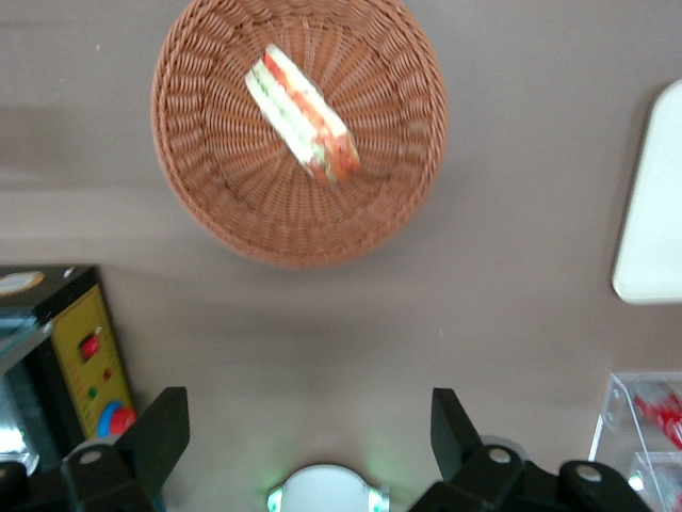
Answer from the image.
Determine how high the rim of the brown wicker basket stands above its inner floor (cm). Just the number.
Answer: 4.4
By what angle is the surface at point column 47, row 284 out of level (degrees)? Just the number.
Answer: 89
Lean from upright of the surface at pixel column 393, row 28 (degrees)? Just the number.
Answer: 36
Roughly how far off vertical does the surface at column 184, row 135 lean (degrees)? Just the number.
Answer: 28
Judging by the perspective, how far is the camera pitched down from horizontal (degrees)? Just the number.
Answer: 68
